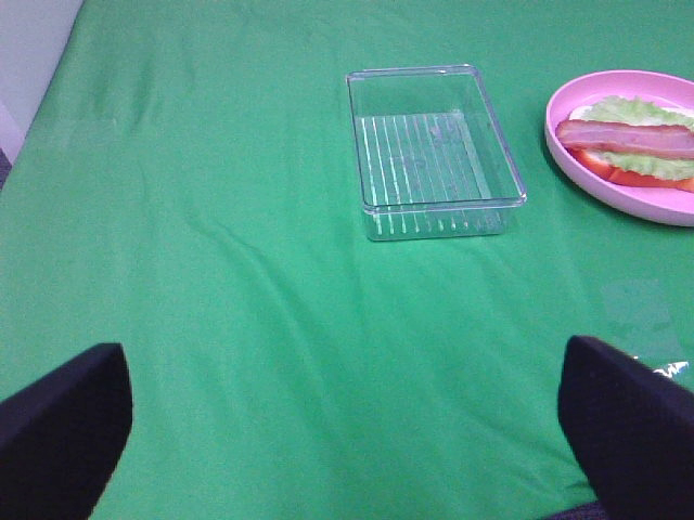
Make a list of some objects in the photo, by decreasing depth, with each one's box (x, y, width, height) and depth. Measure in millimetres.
- green lettuce leaf: [580, 95, 114, 85], 538 mm
- bacon strip: [556, 119, 138, 40], 502 mm
- bacon strip: [568, 148, 126, 45], 491 mm
- pink plate: [544, 70, 150, 156], 481 mm

